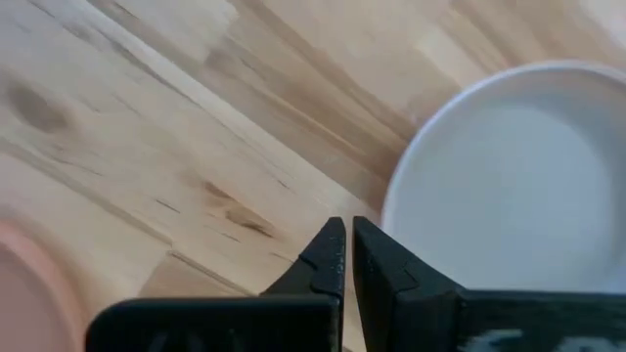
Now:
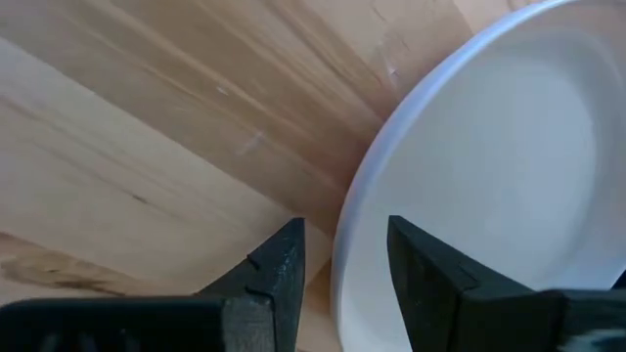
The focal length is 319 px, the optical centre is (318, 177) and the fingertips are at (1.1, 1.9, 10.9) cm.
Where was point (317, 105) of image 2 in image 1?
[370, 137]
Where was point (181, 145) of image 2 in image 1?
[301, 157]
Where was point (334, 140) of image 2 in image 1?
[381, 157]
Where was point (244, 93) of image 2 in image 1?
[331, 132]
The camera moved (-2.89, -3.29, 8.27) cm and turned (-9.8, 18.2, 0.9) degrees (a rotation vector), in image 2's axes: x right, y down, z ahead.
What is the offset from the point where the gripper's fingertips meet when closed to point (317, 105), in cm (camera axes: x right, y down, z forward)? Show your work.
In image 1: (370, 137)
Lens distortion: small
With the camera's turn undone = (370, 137) rotated by (9.8, -18.2, -0.9) degrees = (266, 79)
Shift in x = 266 − 317 = -51 px
Pixels from centre = 266 − 318 = -52 px
Depth = (focal length × move right − pixels from centre × move ahead) / shift = (319 × (-2.89) − (-52) × 8.27) / (-51) = (-921.91 − (-430.04)) / (-51) = -491.87 / (-51) = 9.6 cm
Right of the camera = (x − centre x) × depth / focal length = (317 − 318) × 9.6 / 319 = 0.0 cm
Down from the camera = (y − centre y) × depth / focal length = (105 − 177) × 9.6 / 319 = -2.2 cm
From the fingertips = (right, down, depth) − fingertips = (0.0, -2.2, 9.6) − (1.1, 1.9, 10.9) = (-1.1, -4.1, -1.3) cm
Between the fingers? no
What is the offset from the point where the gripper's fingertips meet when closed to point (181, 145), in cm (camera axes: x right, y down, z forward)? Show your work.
In image 1: (301, 157)
Lens distortion: small
With the camera's turn undone = (301, 157) rotated by (9.8, -18.2, -0.9) degrees = (191, 98)
Shift in y = 98 − 145 = -47 px
Pixels from centre = 98 − 177 = -79 px
Depth = (focal length × move down − pixels from centre × move ahead) / shift = (319 × (-3.29) − (-79) × 8.27) / (-47) = (-1049.51 − (-653.33)) / (-47) = -396.18 / (-47) = 8.4 cm
Right of the camera = (x − centre x) × depth / focal length = (181 − 318) × 8.4 / 319 = -3.6 cm
Down from the camera = (y − centre y) × depth / focal length = (145 − 177) × 8.4 / 319 = -0.8 cm
From the fingertips = (right, down, depth) − fingertips = (-3.6, -0.8, 8.4) − (1.1, 1.9, 10.9) = (-4.7, -2.7, -2.5) cm
Between the fingers? no
